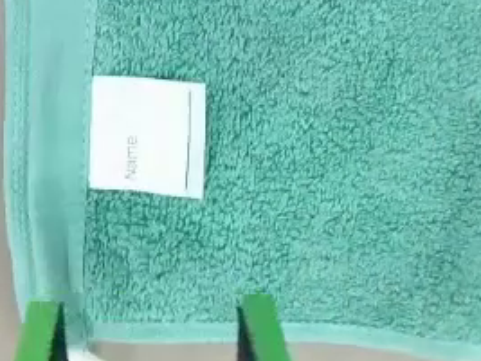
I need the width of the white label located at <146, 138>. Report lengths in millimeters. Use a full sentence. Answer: To grasp the white label located at <146, 138>, the gripper must open about 32 millimeters.
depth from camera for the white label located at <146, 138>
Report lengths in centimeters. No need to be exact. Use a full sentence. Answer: From the lens, the white label located at <146, 138> is about 18 centimeters away.
